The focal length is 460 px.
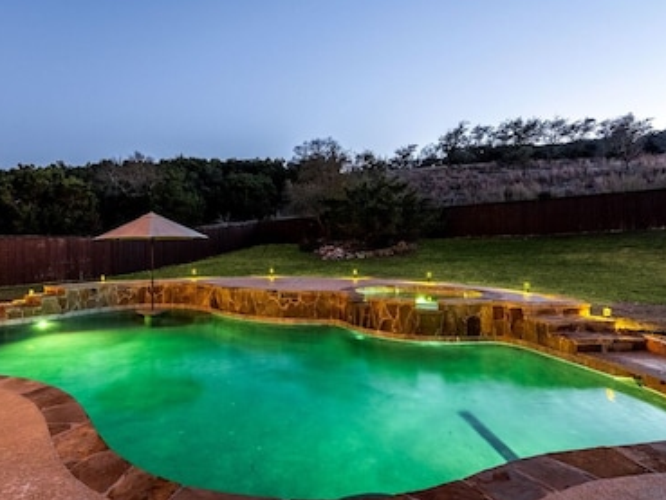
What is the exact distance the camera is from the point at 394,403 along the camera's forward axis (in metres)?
5.41

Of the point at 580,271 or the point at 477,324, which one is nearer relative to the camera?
the point at 477,324

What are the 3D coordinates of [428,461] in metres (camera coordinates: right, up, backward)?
(0.76, -1.82, -4.22)

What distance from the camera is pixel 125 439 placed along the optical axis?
4.01m

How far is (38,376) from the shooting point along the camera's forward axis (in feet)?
17.9

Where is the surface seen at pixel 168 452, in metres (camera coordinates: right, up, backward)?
(-1.48, -1.80, -3.90)

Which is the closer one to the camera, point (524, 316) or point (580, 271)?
point (524, 316)

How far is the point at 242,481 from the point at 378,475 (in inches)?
44.5

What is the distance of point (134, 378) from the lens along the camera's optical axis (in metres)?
5.70

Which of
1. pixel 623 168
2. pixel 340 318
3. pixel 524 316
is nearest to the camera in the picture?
pixel 524 316

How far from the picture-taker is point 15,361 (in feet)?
19.2

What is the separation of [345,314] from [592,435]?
13.7 ft

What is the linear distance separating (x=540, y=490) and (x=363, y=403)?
2.97 meters

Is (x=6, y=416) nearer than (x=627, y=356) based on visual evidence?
Yes

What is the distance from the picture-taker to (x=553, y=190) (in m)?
24.6

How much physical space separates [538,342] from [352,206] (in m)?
11.0

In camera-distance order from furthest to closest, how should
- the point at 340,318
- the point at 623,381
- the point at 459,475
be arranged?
the point at 340,318 → the point at 623,381 → the point at 459,475

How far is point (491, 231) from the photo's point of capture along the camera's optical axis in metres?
18.5

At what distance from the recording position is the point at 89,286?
935 cm

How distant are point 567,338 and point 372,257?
34.6 feet

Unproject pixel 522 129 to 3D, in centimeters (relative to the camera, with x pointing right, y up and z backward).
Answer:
(1571, 1052, -4324)

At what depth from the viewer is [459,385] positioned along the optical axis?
5.89m

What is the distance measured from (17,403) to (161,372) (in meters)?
2.80
